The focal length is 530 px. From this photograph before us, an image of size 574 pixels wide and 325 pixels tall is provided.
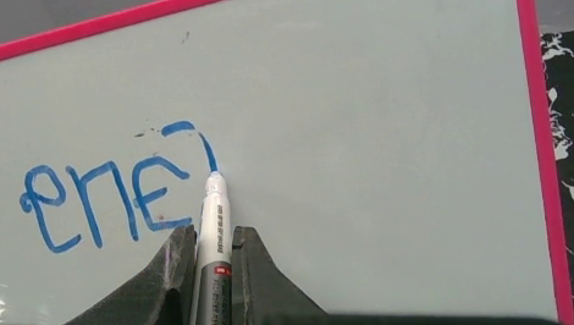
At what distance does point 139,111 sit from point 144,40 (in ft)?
0.087

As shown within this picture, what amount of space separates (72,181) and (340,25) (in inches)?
4.69

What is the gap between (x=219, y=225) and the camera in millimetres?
157

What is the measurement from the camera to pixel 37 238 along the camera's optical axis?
210 mm

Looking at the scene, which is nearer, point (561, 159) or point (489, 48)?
point (489, 48)

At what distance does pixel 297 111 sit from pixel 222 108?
28mm

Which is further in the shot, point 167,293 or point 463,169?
point 463,169

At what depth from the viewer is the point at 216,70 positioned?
195 mm

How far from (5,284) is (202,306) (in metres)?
0.144

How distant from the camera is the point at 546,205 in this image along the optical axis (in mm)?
198

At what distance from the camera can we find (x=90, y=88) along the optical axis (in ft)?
0.648

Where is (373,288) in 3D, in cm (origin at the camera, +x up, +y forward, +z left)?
(-4.9, 20.7, -3.3)

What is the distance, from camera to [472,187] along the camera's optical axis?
19.8 cm

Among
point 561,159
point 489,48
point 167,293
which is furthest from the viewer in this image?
point 561,159

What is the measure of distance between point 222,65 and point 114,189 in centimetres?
6.5

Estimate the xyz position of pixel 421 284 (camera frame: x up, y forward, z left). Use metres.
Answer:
(-0.046, 0.205, -0.051)

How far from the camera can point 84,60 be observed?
0.195 m

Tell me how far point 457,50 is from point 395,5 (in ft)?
0.088

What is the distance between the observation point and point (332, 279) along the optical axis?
20.7 cm

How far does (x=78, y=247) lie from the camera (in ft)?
0.689

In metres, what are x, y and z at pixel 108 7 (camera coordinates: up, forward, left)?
(0.172, 0.578, 0.200)

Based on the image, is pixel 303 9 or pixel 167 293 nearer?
pixel 167 293

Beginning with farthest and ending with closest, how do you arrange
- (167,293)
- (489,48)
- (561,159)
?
(561,159), (489,48), (167,293)
